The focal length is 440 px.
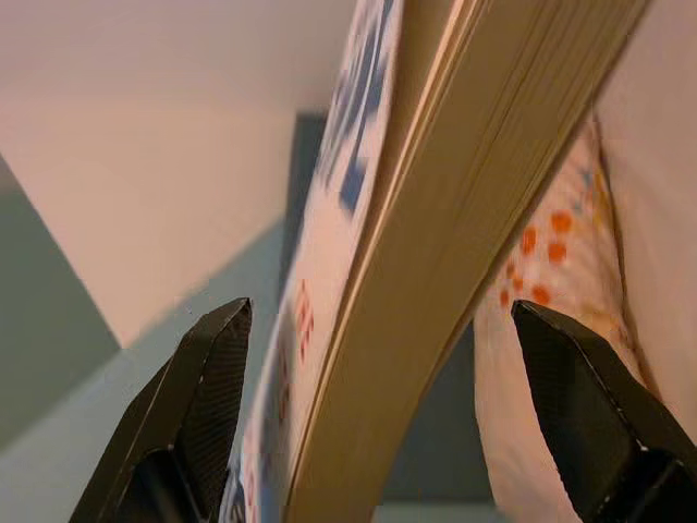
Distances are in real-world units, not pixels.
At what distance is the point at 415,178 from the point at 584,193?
2.193 feet

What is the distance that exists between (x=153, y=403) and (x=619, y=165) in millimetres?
714

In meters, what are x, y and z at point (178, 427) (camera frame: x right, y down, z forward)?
(-0.026, 0.025, 0.067)

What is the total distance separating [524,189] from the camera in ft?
0.252

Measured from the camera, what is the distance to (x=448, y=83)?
2.75 inches

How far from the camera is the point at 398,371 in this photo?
0.089 metres

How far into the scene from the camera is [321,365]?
9.1cm

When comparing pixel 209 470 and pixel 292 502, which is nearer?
pixel 209 470

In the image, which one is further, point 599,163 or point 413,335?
point 599,163

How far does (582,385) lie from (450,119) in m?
0.053

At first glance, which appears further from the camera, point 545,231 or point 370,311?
point 545,231

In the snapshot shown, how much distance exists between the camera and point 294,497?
0.099m

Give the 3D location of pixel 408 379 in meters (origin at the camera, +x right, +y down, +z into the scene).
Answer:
(0.012, 0.025, 0.090)

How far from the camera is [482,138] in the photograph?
73 millimetres

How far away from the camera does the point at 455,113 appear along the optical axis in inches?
2.83

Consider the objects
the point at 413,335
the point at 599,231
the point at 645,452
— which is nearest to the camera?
the point at 645,452

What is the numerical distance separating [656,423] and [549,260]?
617mm

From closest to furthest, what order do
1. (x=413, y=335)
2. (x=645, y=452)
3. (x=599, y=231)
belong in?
(x=645, y=452), (x=413, y=335), (x=599, y=231)

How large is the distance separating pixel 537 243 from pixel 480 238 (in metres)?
0.633

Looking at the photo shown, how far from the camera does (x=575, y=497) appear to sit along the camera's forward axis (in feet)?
0.269

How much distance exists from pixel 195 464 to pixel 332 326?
34 millimetres

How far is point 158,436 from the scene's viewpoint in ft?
0.216

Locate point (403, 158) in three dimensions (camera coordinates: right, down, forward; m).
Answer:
(0.009, -0.017, 0.076)
